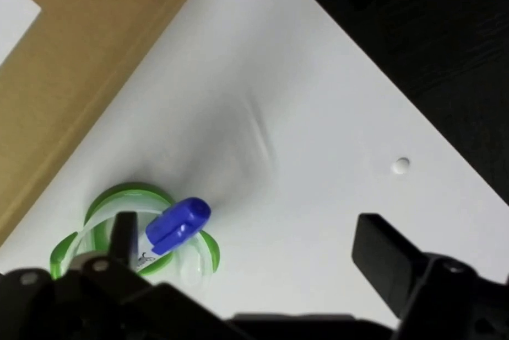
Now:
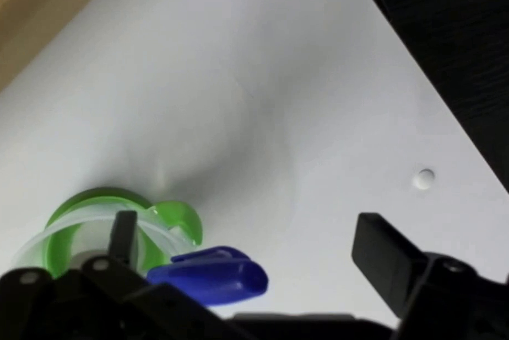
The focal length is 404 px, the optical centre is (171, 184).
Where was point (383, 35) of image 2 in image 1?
[357, 59]
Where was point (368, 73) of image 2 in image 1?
[348, 90]
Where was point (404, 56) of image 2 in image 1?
[375, 73]
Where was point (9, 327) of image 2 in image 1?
on the gripper
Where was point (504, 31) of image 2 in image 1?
out of view
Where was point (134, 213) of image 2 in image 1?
on the gripper
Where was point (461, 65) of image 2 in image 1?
[463, 16]
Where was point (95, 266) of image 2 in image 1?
on the gripper
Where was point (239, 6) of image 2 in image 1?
[241, 55]
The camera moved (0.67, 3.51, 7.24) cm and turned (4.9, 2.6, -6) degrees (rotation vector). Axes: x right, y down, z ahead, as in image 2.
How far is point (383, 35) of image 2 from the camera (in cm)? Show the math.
In image 1: (357, 59)
Lens distortion: small
Without the rotation = (357, 59) rotated by (-4.9, -2.6, 6) degrees = (341, 116)
Parallax in y = 116 − 35 = 81 px
Pixels from centre = 116 − 184 = -68 px
Depth = (focal length × move down − pixels from centre × move ahead) ÷ parallax = (404 × 3.51 − (-68) × 7.24) ÷ 81 = (1418.04 − (-492.32)) ÷ 81 = 1910.36 ÷ 81 = 23.6 cm
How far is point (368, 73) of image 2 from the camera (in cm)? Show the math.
In image 1: (348, 90)
Lens distortion: small
Without the rotation = (348, 90) rotated by (-4.9, -2.6, 6) degrees = (331, 144)
Parallax in y = 144 − 73 = 71 px
Pixels from centre = 144 − 184 = -40 px
Depth = (focal length × move down − pixels from centre × move ahead) ÷ parallax = (404 × 3.51 − (-40) × 7.24) ÷ 71 = (1418.04 − (-289.6)) ÷ 71 = 1707.64 ÷ 71 = 24.1 cm
